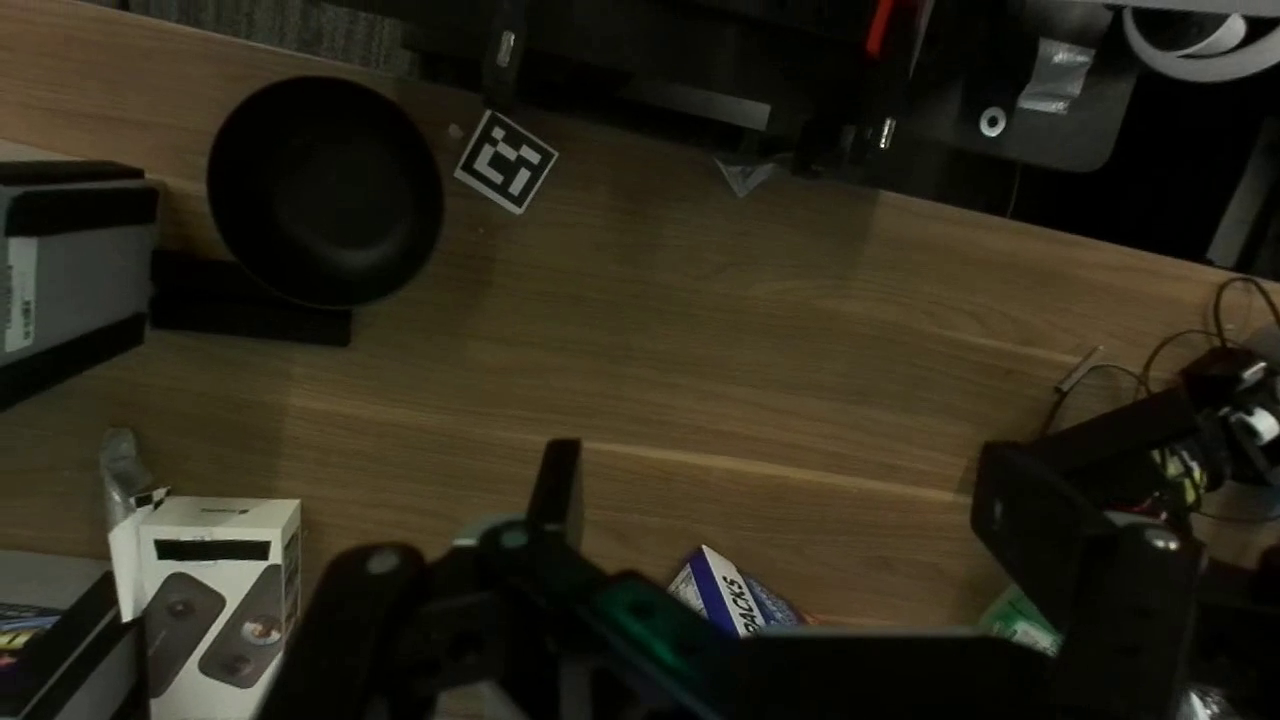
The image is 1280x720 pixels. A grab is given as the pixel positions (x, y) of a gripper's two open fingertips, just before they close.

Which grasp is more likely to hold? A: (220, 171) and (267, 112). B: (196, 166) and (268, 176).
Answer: B

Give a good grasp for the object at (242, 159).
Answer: [[202, 133], [284, 150]]

